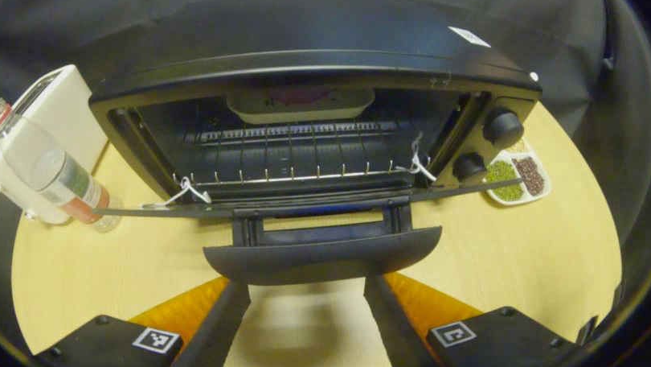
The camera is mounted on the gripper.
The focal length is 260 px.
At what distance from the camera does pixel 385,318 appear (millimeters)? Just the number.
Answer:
106
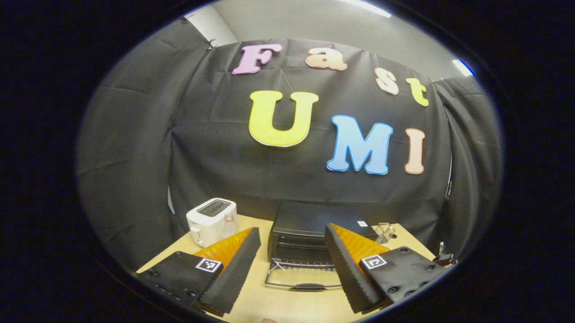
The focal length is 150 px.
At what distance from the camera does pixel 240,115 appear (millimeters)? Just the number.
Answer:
679
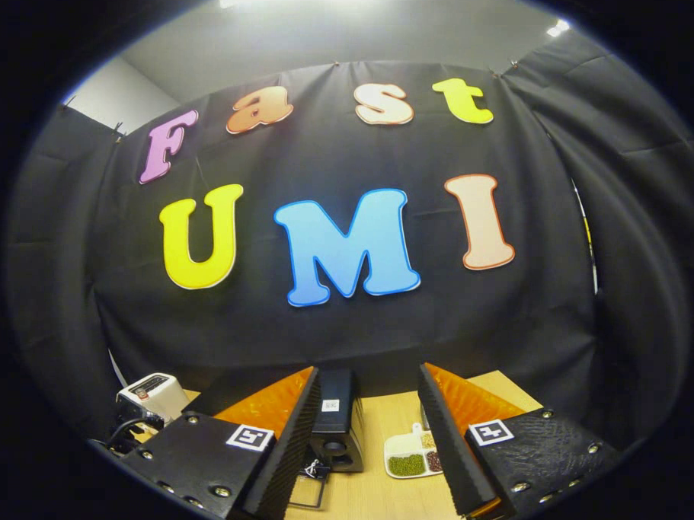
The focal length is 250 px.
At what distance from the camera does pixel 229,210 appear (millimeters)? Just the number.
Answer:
655
